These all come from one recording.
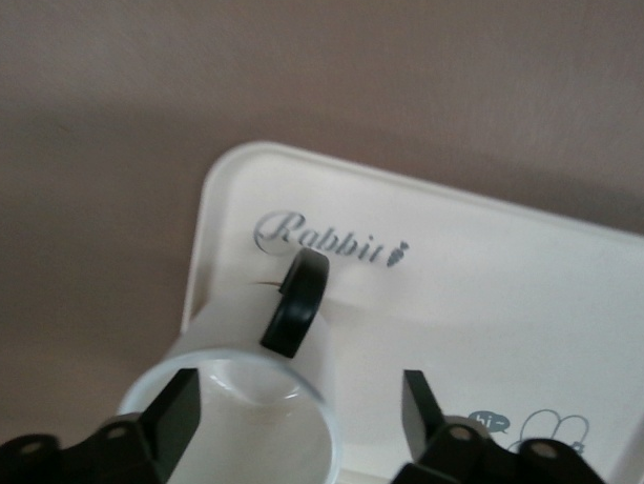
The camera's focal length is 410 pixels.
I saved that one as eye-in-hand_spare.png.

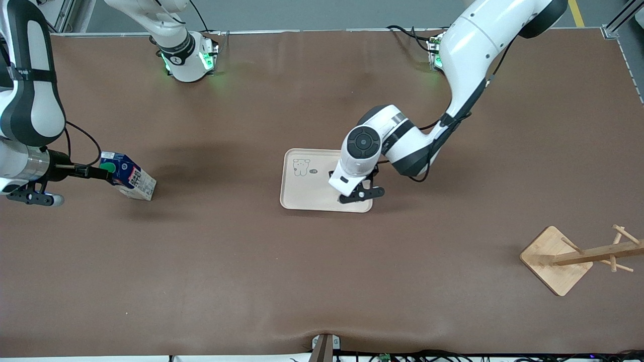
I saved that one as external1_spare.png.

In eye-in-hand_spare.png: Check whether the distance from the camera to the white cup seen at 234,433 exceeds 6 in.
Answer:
yes
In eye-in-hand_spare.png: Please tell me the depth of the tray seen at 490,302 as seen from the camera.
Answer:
9.4 in
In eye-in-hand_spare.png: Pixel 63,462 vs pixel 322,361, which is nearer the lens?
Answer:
pixel 63,462
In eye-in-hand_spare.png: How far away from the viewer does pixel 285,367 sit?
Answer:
6.3 in
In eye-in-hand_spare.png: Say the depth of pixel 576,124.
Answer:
8.3 in
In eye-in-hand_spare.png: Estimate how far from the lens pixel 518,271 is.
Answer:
9.1 in
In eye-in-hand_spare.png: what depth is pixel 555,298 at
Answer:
9.3 in
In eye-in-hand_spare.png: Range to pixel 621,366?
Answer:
9.7 in
